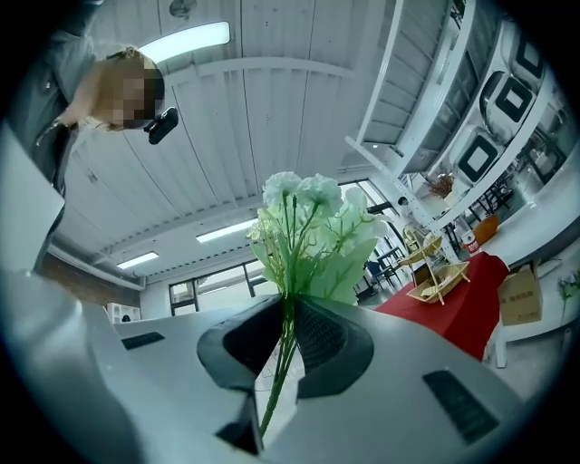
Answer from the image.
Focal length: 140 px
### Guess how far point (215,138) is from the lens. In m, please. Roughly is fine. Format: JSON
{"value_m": 1.4}

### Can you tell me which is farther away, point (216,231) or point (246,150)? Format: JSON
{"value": "point (216,231)"}

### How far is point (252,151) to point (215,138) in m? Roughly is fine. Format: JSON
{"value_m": 0.5}

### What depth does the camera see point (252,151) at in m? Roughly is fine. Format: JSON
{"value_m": 1.7}

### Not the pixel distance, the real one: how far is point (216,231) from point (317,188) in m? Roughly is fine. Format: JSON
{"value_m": 2.5}

